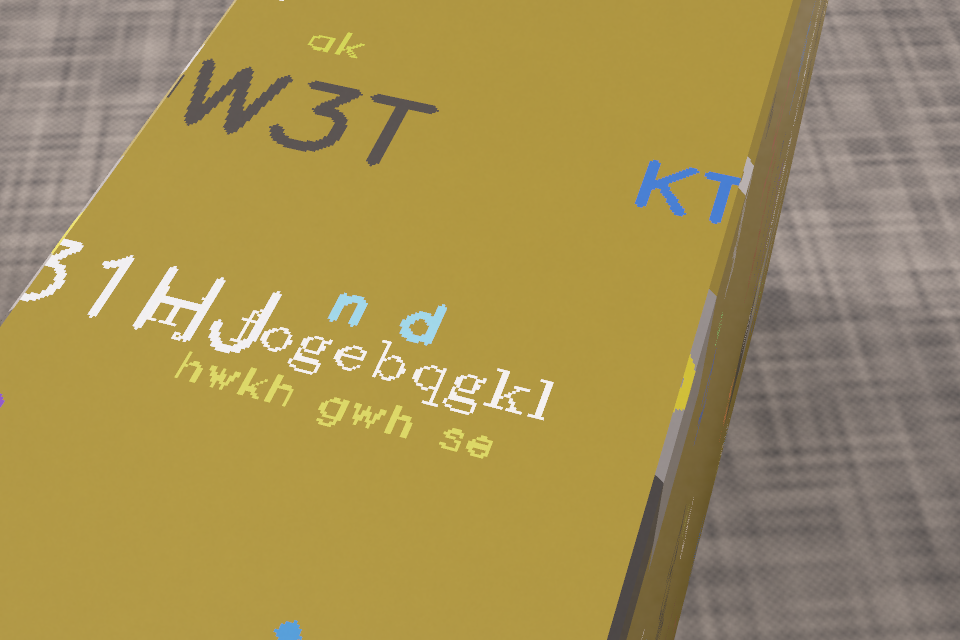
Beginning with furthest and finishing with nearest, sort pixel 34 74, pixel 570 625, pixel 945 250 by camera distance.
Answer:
1. pixel 34 74
2. pixel 945 250
3. pixel 570 625

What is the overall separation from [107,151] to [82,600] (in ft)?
1.110

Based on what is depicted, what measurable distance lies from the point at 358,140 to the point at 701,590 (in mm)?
213

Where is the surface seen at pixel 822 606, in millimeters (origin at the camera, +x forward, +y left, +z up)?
(321, -79, -66)

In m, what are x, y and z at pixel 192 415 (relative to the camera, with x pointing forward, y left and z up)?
(0.115, 0.024, -0.008)

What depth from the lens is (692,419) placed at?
0.135m

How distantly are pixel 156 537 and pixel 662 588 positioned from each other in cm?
7.6

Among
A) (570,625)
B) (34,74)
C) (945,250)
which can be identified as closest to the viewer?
(570,625)

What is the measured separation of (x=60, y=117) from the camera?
0.434 meters

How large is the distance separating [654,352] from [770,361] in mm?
257

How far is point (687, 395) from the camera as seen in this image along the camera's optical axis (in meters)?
0.117

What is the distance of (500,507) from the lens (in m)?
0.109

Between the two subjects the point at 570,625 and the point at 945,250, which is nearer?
the point at 570,625

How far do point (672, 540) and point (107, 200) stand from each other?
0.073 m

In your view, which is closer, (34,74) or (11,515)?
(11,515)

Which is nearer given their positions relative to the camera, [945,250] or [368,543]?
[368,543]

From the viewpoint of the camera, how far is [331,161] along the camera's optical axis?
135 mm

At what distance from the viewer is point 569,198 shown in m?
0.132

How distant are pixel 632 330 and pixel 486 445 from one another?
18mm

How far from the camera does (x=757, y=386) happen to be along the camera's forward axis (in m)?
0.363

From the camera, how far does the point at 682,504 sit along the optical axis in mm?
164

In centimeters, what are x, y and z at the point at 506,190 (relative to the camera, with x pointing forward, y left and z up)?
(13.2, -0.3, 1.2)

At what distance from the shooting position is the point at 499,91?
14.2 centimetres
